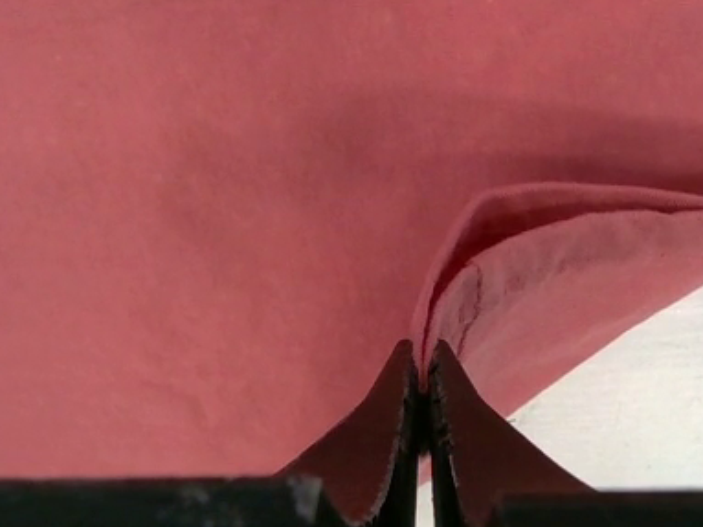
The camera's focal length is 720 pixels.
**Question:** What's the camera depth reading for the shirt seen at (199, 78)? Roughly is fine. Spell it out.
**Answer:** One hundred ninety-four millimetres

**Question:** Tell me how far into the scene pixel (395, 21) sits, measured from the camera. Roughly is fine. Spell it out.
**Answer:** One hundred eighty millimetres

**Question:** What's the camera depth reading for pixel (568, 190)? Roughly is fine. Spell it out.
**Answer:** One hundred ninety-one millimetres

**Question:** Guess how far pixel (90, 300) is from the lens. Roughly is fine. Spell it out.
**Answer:** Two hundred thirty-five millimetres

**Question:** I need to know which is nearer the camera, pixel (573, 83) or pixel (628, 366).
**Answer:** Pixel (573, 83)

**Question:** Need depth of pixel (39, 21) from the camera. Roughly is fine. Spell it out.
**Answer:** One hundred ninety-one millimetres

**Question:** Please determine how far apart the shirt seen at (199, 78) and pixel (513, 362) are. Roughly is fine. Spell it out.
**Answer:** One hundred fourteen millimetres

